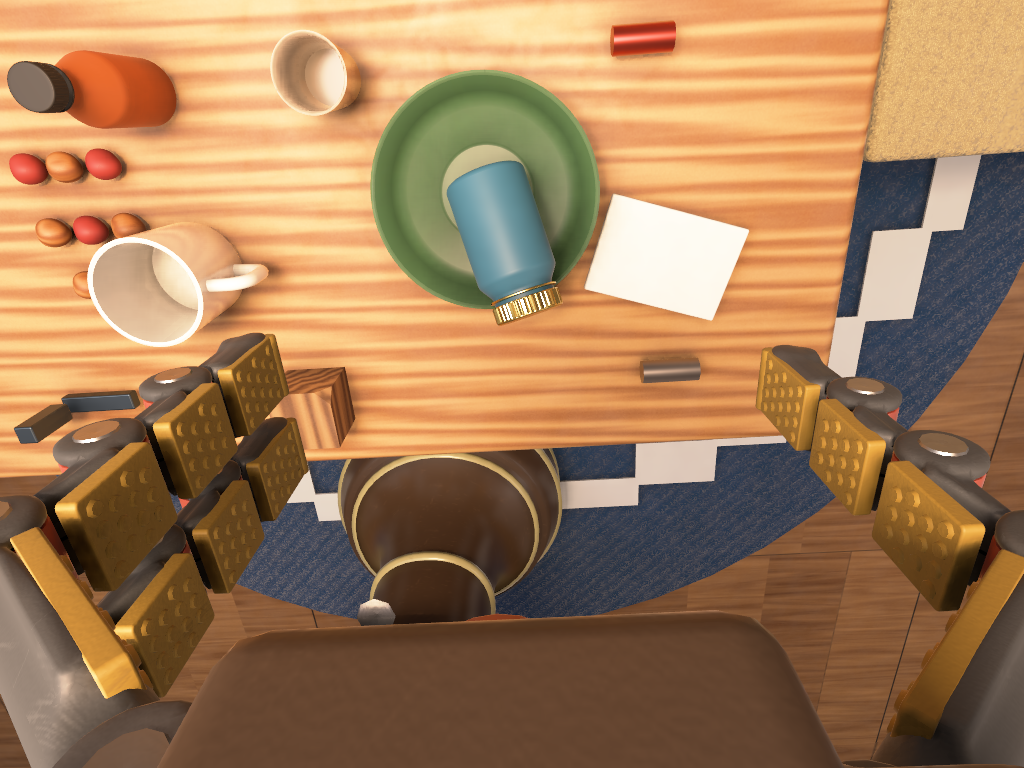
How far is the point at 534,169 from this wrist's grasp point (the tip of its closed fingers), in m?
0.39

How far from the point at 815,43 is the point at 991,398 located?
53.37 inches

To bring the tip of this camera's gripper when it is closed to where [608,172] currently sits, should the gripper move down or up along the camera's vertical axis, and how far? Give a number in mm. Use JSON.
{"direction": "up", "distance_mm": 189}

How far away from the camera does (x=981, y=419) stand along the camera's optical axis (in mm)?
1452

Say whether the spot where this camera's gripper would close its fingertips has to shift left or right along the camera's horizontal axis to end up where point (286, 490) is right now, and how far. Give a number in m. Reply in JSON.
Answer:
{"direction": "left", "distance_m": 0.066}

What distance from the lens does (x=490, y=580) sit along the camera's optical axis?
1165 mm

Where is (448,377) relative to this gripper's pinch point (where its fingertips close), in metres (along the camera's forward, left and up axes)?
(0.438, 0.068, 0.008)

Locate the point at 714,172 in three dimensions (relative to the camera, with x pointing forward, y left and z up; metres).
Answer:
(0.521, -0.179, 0.187)

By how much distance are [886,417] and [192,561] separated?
14.7cm

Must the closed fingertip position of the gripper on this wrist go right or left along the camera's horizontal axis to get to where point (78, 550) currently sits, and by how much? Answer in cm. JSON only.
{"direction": "left", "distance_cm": 7.3}

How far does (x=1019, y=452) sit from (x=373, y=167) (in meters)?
1.76

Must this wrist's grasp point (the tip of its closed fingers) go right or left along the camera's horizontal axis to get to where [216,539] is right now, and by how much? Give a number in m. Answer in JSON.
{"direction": "left", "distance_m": 0.067}

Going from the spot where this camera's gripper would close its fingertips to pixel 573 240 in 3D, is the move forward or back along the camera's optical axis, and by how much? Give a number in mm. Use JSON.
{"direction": "forward", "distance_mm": 347}

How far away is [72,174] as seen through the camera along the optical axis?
0.51 m

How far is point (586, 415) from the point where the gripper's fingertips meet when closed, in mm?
462

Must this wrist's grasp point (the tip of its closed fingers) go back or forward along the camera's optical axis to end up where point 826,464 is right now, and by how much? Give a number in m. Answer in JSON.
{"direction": "back", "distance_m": 0.039}

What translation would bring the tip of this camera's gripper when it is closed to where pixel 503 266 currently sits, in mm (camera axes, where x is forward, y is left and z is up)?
(293, 10, 94)

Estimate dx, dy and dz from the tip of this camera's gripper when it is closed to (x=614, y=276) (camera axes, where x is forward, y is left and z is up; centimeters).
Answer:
(38.3, -9.3, 10.2)

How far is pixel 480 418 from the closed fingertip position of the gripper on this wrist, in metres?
0.46

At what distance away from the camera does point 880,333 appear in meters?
1.36
